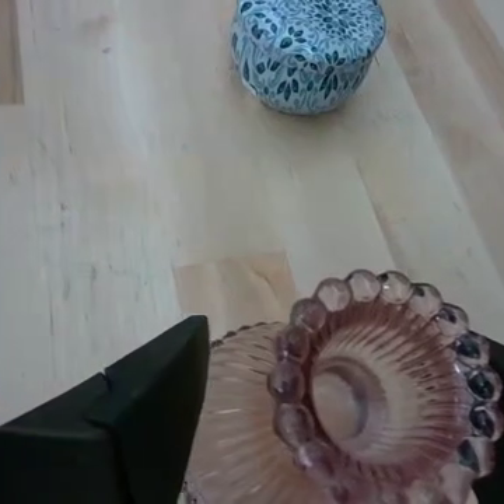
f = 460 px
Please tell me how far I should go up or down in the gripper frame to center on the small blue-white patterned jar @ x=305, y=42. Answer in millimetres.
73 up
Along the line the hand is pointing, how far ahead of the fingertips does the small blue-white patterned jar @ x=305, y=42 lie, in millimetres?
90
